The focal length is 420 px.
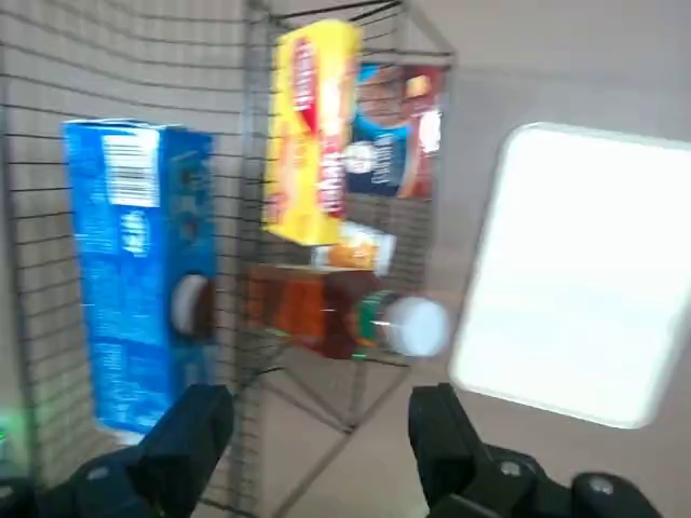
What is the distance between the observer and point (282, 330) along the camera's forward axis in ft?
1.24

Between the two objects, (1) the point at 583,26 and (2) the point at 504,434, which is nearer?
(1) the point at 583,26

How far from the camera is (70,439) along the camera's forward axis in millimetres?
840

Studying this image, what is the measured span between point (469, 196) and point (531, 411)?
0.32 meters

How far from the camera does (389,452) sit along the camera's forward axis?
0.67 m

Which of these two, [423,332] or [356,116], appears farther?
[356,116]

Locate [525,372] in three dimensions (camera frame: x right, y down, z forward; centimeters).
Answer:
(25.0, 15.5, 58.9)

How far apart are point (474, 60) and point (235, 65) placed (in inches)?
13.07

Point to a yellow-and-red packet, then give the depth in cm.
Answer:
[313, 131], 38.4 cm

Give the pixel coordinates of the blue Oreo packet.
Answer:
(135,270)

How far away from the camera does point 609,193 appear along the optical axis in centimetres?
51.7

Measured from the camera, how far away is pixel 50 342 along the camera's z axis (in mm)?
802

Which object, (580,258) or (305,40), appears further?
(580,258)

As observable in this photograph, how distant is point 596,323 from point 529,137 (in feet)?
0.86

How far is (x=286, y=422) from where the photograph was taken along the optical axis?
2.304 feet

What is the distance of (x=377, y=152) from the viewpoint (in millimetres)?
517

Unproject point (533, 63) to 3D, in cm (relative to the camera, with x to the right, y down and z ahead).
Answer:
(22.8, -24.7, 51.0)

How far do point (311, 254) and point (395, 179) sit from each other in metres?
0.18

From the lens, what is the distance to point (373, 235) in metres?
0.55

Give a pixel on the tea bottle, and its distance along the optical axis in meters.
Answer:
(313, 312), 0.338 meters
